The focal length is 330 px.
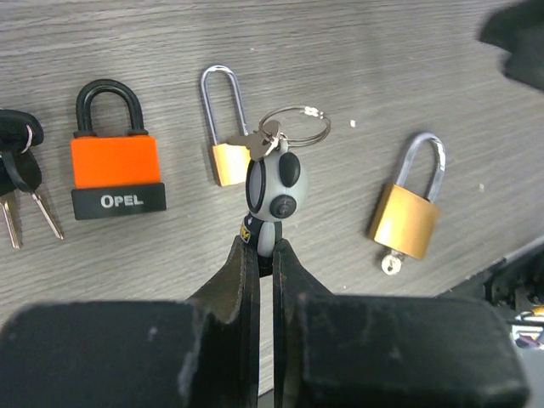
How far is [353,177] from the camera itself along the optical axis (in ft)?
0.880

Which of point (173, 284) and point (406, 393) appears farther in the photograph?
point (173, 284)

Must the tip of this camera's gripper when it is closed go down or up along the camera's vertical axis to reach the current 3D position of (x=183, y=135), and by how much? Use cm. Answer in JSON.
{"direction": "up", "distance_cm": 6.1}

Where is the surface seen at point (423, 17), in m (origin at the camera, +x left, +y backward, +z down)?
(-0.127, -0.278, -0.159)

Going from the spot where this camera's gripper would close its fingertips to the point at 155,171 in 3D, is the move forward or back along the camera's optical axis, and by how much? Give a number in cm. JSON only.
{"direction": "forward", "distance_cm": 3.2}

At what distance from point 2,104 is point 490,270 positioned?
457 mm

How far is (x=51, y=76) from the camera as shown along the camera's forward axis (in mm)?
170

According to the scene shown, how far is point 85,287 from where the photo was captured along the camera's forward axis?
0.629 ft

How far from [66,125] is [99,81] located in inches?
1.18

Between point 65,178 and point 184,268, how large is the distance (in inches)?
3.43

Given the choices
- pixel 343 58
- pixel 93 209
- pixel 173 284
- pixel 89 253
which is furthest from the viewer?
pixel 343 58

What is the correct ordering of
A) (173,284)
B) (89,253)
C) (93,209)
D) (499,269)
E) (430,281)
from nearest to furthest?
(93,209) → (89,253) → (173,284) → (430,281) → (499,269)

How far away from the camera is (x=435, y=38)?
287 millimetres

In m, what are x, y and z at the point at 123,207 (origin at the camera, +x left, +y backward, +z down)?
(0.077, -0.171, 0.001)

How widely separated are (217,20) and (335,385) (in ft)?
0.721

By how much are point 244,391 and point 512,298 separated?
16.86 inches

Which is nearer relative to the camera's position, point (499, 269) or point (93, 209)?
point (93, 209)

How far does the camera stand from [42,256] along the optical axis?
180 mm

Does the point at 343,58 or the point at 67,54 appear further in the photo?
the point at 343,58

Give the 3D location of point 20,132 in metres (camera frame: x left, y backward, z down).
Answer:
(0.121, -0.158, -0.035)

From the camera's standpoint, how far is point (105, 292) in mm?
197

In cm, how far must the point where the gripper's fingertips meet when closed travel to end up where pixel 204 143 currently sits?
9.3

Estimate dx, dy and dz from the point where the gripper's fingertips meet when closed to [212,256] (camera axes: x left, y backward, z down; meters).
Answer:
(0.037, -0.075, 0.016)

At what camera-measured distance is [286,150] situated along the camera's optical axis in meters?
0.112

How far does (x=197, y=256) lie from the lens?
220 mm

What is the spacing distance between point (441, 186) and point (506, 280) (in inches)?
6.39

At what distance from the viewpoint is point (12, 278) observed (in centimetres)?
17.5
